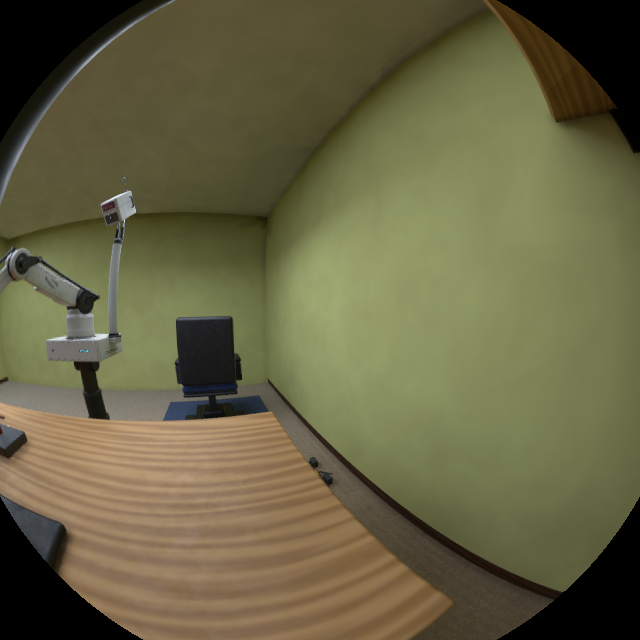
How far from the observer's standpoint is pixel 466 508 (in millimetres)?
535

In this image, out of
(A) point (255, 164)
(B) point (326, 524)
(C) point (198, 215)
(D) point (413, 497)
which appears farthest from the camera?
(C) point (198, 215)

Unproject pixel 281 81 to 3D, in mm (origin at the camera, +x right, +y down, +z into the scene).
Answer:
(-258, -1597, 831)

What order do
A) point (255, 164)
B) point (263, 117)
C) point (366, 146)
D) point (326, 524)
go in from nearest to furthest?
point (326, 524) → point (366, 146) → point (263, 117) → point (255, 164)

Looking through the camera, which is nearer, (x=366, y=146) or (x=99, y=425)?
(x=99, y=425)

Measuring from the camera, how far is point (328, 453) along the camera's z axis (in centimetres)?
157.4

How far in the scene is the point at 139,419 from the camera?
1.679 m

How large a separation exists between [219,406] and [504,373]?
2.329 m

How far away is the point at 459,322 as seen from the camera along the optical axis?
2.293 feet

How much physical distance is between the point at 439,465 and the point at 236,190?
10.605ft

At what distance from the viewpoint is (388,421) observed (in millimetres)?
1031

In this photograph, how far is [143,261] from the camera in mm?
2443

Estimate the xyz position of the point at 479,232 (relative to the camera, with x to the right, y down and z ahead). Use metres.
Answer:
(0.560, -0.307, 0.589)

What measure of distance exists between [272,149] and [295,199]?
63.7 centimetres

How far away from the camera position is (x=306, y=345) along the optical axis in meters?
1.953

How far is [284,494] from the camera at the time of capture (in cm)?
37.3

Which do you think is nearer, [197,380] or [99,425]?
[99,425]

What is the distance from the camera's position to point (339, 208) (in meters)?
1.395

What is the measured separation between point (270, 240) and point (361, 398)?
2665mm

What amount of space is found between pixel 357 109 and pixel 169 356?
3.636 meters

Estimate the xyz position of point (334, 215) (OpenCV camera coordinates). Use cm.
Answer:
(10.4, -75.0, 145.9)

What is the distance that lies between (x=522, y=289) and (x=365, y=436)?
1.139 meters
